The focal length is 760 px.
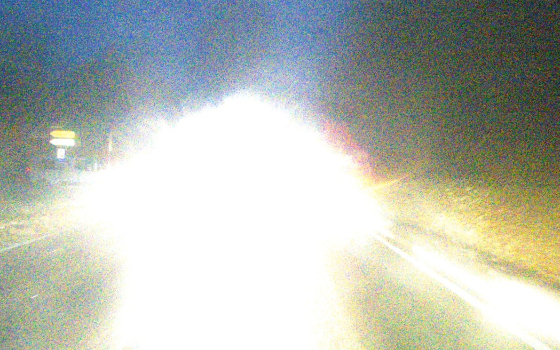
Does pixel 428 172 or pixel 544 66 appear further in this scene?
pixel 428 172

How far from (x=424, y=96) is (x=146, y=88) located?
152 feet

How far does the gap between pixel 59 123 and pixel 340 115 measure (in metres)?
46.6

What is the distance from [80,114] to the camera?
107 ft

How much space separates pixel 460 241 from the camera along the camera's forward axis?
1512 centimetres

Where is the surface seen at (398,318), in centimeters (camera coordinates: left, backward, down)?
(-126, -802, 145)

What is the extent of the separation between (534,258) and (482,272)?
192 cm

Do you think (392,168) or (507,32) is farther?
(392,168)

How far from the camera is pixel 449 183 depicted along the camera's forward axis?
24.4m

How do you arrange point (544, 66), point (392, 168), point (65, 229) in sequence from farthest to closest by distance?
1. point (392, 168)
2. point (544, 66)
3. point (65, 229)

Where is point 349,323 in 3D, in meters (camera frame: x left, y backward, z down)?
(-0.71, -7.75, 1.45)

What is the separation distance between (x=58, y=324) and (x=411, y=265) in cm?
651

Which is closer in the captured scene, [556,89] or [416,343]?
[416,343]

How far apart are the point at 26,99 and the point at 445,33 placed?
17456mm

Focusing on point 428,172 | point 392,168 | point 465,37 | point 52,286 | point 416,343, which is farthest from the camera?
point 392,168

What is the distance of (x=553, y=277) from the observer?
10677 mm

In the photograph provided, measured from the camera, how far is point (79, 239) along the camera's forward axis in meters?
15.4

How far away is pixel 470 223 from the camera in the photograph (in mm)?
16894

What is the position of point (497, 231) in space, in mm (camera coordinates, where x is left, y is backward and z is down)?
(-4316, -14874, 1076)

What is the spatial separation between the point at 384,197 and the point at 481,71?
719cm

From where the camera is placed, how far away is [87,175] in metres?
37.8

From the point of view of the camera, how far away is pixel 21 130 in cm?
3200

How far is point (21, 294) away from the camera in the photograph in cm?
898
